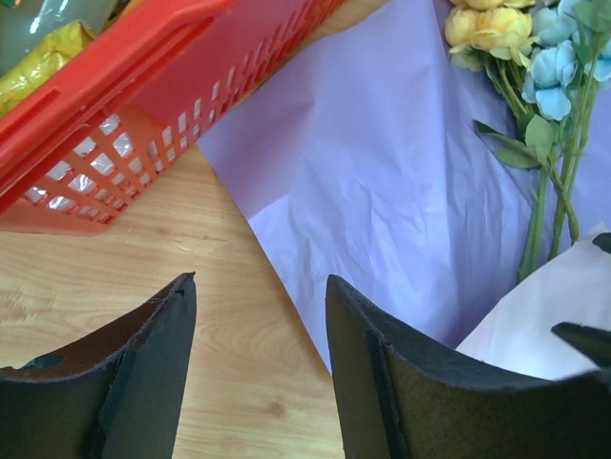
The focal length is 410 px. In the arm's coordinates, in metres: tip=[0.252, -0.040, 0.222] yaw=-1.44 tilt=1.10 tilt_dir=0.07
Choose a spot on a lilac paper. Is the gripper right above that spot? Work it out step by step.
Lilac paper: at (381, 200)
Going straight down, the gripper lands at: (229, 302)
Error right in the picture ≈ 0.138 m
Error up in the picture ≈ 0.095 m
Picture right, in the arm's axes = (cos(yaw), sin(yaw)) = (cos(-1.44), sin(-1.44)) = (0.130, -0.991)
Picture up, in the arm's axes = (-sin(yaw), cos(yaw)) = (0.991, 0.130)
Move = error right × picture right + error up × picture up = 0.138 × (0.130, -0.991) + 0.095 × (0.991, 0.130) = (0.112, -0.124) m
Target = tip + move = (0.252, -0.040) + (0.112, -0.124) = (0.364, -0.164) m
Length of the move = √(0.112² + (-0.124)²) = 0.167 m
Lined up (within 0.02 m)? 0.167 ≥ 0.02, so no
